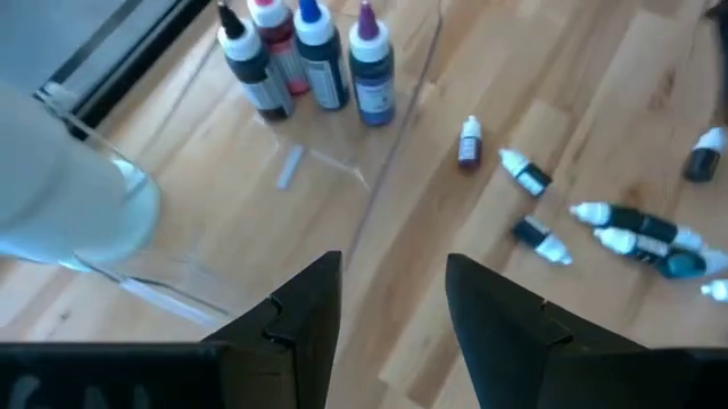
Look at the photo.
**Which lateral direction increases the gripper's distance from the red-labelled bottle at 274,34?**
right

**Horizontally in the image, which side of the blue-tipped bottle at 316,33 is the gripper on?**
right

**Is the bottle cap at 370,46 within 4 inches of the gripper's fingertips, taking the shortest straight path?**
no

**Based on this camera view, which vertical direction (down or up) increases the gripper's clearance from the blue-tipped bottle at 316,33?**
down

